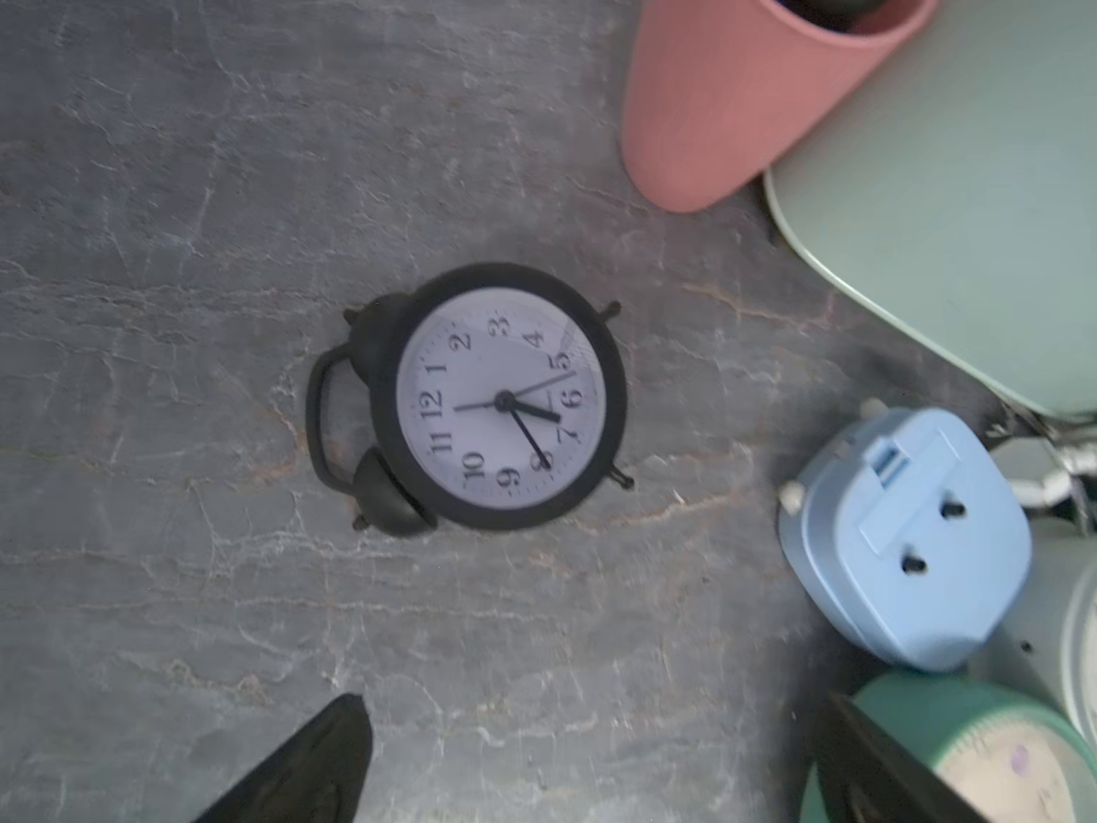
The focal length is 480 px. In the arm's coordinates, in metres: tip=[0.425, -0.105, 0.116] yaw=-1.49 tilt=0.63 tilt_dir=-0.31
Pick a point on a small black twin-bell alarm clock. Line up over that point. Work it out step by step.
Small black twin-bell alarm clock: pixel (498, 398)
Going straight down, the gripper lands at: (522, 600)
Gap right in the image ~ -0.013 m
Gap up in the image ~ 0.072 m
Image right, in the arm's axes = (cos(yaw), sin(yaw)) = (cos(-1.49), sin(-1.49)) = (0.081, -0.997)
Image up, in the arm's axes = (-sin(yaw), cos(yaw)) = (0.997, 0.081)
Move = gap right * image right + gap up * image up = -0.013 * (0.081, -0.997) + 0.072 * (0.997, 0.081) = (0.071, 0.019) m
Goal = tip + move = (0.425, -0.105) + (0.071, 0.019) = (0.496, -0.086) m
Distance to move = sqrt(0.071**2 + 0.019**2) = 0.073 m
Lined up before moving (within 0.02 m)? 0.073 >= 0.02, so no
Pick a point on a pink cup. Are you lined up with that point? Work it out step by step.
Pink cup: pixel (721, 113)
Going straight down, the gripper lands at: (522, 600)
Gap right in the image ~ 0.053 m
Gap up in the image ~ 0.154 m
Image right, in the arm's axes = (cos(yaw), sin(yaw)) = (cos(-1.49), sin(-1.49)) = (0.081, -0.997)
Image up, in the arm's axes = (-sin(yaw), cos(yaw)) = (0.997, 0.081)
Move = gap right * image right + gap up * image up = 0.053 * (0.081, -0.997) + 0.154 * (0.997, 0.081) = (0.158, -0.040) m
Goal = tip + move = (0.425, -0.105) + (0.158, -0.040) = (0.583, -0.145) m
Distance to move = sqrt(0.158**2 + (-0.040)**2) = 0.163 m
Lined up (within 0.02 m)? 0.163 >= 0.02, so no
